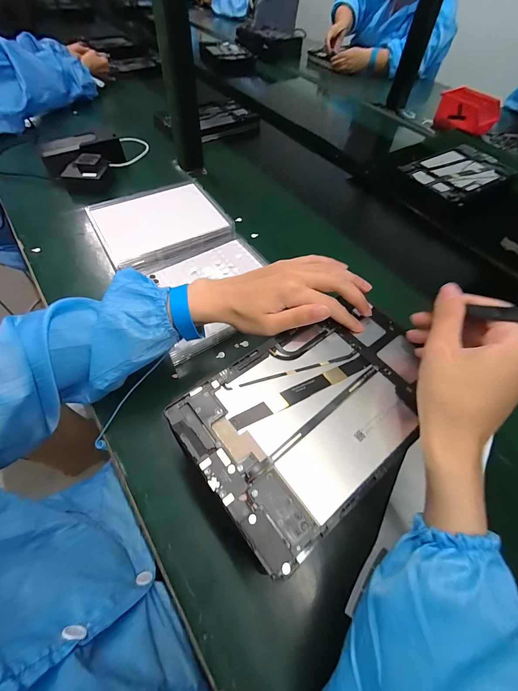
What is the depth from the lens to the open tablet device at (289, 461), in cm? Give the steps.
Edges: (214, 494), (416, 359)
Physical span across the line of sight ≈ 21.6 cm
Span in the image = sqrt((416 - 214)^2 + (494 - 359)^2) = 243 px
Focal length ≈ 300 px
Distance from the camera = focal length * physical span / span in the image = 300 * 21.6 / 243 = 26.7 cm
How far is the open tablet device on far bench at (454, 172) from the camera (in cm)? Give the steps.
Edges: (398, 168), (511, 174)
Physical span across the line of sight ≈ 24.9 cm
Span in the image = sqrt((511 - 398)^2 + (174 - 168)^2) = 113 px
Distance from the camera = focal length * physical span / span in the image = 300 * 24.9 / 113 = 66.1 cm
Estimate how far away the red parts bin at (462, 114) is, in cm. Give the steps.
Edges: (435, 111), (500, 111)
Physical span across the line of sight ≈ 17.8 cm
Span in the image = 500 - 435 = 65 px
Distance from the camera = focal length * physical span / span in the image = 300 * 17.8 / 65 = 82.2 cm
